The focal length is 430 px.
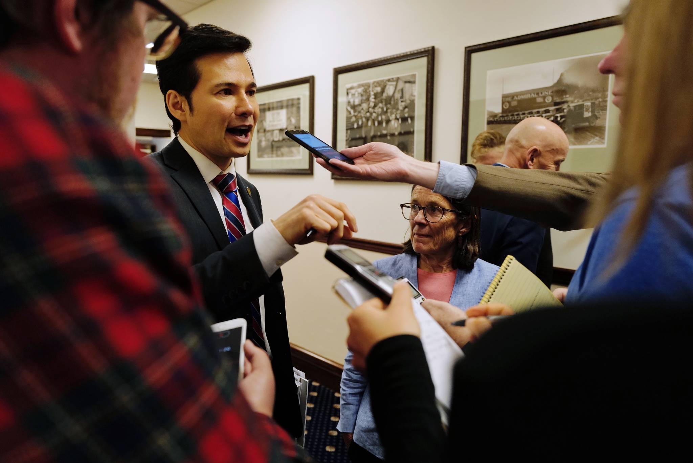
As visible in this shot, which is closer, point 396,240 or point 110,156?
point 110,156

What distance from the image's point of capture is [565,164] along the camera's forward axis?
2398 millimetres

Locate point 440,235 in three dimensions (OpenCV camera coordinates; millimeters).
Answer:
(475, 19, 2201)

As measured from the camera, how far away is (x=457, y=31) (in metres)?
2.76

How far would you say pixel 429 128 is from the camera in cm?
290

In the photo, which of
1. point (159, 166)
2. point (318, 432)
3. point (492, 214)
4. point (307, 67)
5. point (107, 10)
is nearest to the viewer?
point (107, 10)

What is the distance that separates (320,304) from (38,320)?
11.3 feet

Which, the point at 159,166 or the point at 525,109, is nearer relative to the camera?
the point at 159,166

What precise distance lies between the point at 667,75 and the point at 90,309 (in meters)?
0.74

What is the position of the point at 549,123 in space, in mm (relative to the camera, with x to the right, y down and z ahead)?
(1109, -590, 2369)

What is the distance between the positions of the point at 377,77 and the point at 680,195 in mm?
2869

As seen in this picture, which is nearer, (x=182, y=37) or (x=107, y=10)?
(x=107, y=10)

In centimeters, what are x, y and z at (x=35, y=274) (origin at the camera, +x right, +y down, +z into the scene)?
(-28, 4, 39)

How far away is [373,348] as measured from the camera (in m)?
0.67

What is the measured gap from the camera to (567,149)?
2375mm

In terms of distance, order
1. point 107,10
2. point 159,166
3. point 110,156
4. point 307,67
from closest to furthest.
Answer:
point 110,156 → point 107,10 → point 159,166 → point 307,67

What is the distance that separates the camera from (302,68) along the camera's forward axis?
378 centimetres

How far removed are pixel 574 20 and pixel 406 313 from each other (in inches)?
92.0

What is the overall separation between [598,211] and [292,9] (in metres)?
3.80

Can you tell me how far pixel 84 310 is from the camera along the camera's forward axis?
0.40 meters

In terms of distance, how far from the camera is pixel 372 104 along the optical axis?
322cm

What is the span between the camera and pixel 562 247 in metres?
2.47

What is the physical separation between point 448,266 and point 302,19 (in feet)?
8.74
